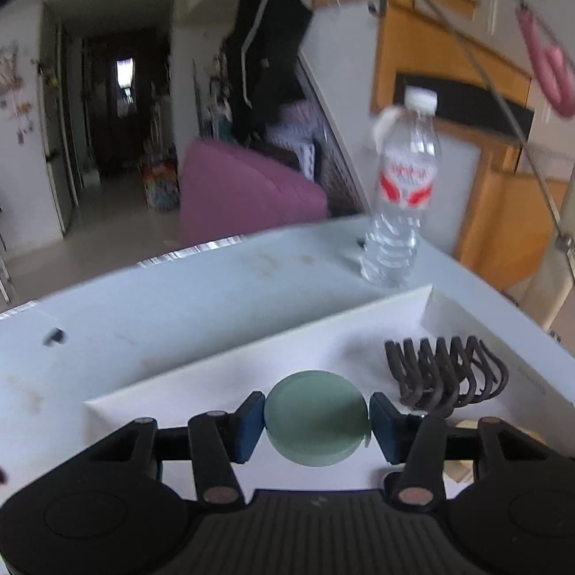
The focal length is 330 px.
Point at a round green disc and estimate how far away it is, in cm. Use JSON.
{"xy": [318, 418], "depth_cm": 12.8}
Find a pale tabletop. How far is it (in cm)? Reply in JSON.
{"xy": [142, 310], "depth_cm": 32.1}
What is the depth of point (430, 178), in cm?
29.0
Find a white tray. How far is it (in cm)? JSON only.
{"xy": [213, 376], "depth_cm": 22.2}
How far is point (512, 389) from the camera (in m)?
0.250
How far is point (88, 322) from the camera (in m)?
0.298
